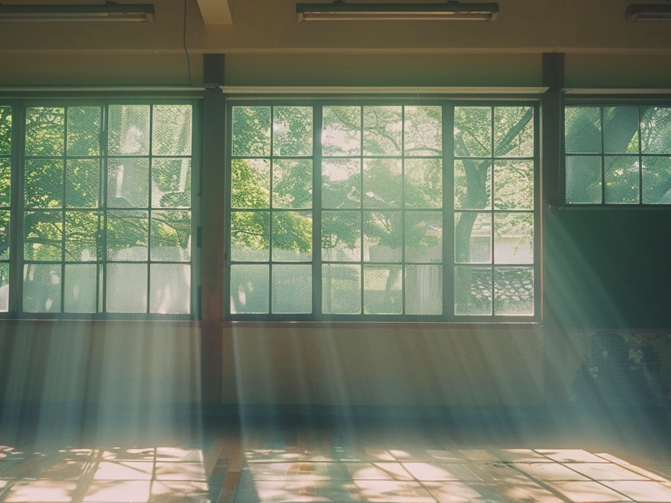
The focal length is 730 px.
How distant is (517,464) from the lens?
489 centimetres

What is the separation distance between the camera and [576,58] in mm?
6719

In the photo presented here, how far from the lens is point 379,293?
6.61 meters

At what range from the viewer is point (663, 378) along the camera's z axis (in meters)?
6.57

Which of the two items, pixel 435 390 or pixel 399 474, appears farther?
pixel 435 390

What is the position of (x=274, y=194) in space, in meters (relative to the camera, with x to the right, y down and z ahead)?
(-0.56, -0.52, 6.64)

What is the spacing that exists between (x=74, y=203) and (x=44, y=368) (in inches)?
59.4

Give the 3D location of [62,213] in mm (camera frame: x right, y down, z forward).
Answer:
(-2480, -345, 6517)

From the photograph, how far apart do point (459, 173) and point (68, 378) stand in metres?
3.97

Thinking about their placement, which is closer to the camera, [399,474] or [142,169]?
[399,474]

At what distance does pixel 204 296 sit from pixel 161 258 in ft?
1.76

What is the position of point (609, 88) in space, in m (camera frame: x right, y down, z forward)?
(2.44, -1.45, 6.68)

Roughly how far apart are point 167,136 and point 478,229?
2951mm

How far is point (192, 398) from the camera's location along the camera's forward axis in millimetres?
6386

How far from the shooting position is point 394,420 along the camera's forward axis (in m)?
6.39

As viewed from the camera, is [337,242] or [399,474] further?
[337,242]

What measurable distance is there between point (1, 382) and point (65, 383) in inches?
22.7

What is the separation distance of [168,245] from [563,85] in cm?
382

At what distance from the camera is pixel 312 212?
662cm

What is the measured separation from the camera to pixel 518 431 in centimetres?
611

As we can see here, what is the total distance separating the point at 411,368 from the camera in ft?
21.3
